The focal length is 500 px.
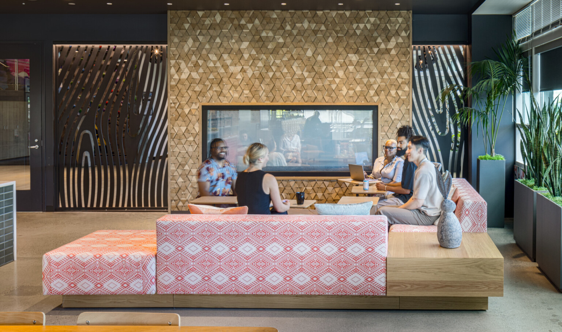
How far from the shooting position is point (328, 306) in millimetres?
3771

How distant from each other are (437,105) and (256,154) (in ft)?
14.8

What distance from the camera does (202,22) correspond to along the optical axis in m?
7.57

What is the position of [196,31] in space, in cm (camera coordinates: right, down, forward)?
(-128, -202, 757)

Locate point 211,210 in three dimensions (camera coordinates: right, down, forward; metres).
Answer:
(-0.55, 0.35, 3.96)

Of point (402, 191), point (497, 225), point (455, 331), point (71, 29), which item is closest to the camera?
point (455, 331)

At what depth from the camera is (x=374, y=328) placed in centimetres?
343

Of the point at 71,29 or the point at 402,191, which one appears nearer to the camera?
the point at 402,191

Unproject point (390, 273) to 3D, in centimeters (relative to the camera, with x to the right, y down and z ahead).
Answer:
(79, 77, 362)

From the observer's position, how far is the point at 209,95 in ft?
25.0

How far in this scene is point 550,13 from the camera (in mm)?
6008

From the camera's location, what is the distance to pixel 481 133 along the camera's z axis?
7.49 metres

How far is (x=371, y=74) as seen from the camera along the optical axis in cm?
752

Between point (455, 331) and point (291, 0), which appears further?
point (291, 0)

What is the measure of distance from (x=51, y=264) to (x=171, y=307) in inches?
37.2

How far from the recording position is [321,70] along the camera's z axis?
24.7 ft

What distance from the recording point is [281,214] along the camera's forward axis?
423cm

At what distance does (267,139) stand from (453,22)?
335 centimetres

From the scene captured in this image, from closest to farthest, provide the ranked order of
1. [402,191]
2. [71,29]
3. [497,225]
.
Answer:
1. [402,191]
2. [497,225]
3. [71,29]

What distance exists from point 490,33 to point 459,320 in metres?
5.24

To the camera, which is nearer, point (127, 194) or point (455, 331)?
point (455, 331)

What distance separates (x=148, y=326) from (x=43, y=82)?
23.7 ft

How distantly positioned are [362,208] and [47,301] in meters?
2.62
